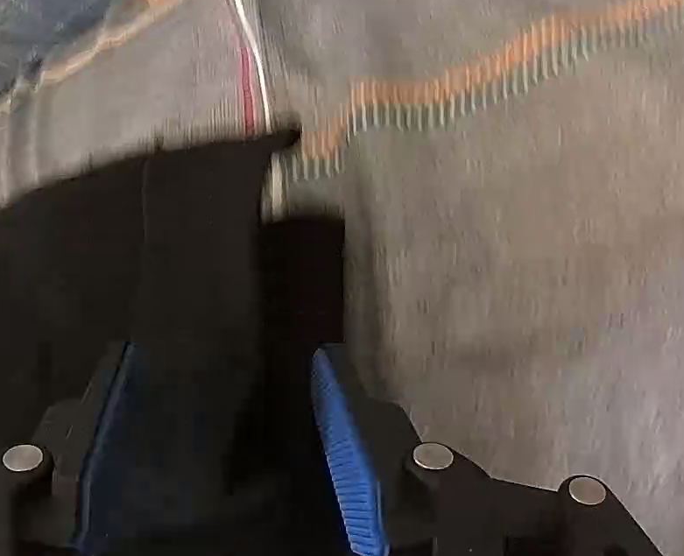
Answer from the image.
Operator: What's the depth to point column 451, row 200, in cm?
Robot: 16.6 centimetres
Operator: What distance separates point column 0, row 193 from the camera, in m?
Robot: 0.323 metres
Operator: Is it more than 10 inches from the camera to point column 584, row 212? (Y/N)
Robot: N
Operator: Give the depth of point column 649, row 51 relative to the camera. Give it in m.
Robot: 0.148 metres
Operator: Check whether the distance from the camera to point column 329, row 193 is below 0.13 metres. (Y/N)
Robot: N
